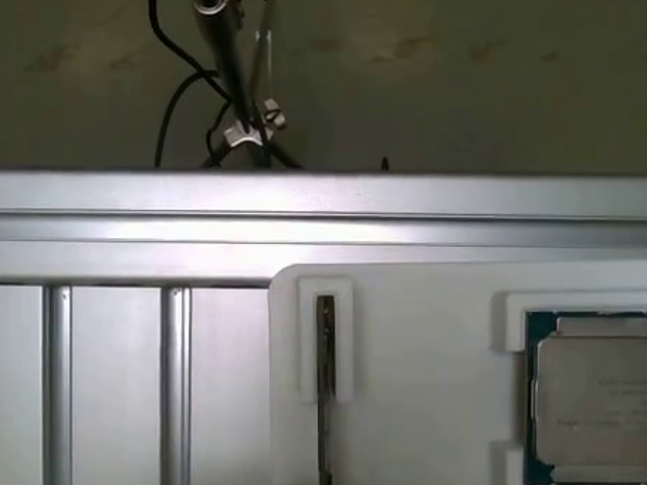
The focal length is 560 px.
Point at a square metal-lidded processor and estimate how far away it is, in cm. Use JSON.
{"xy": [606, 403], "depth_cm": 16.2}
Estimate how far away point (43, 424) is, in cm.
18.5
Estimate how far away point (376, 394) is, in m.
0.17
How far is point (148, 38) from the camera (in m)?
1.03
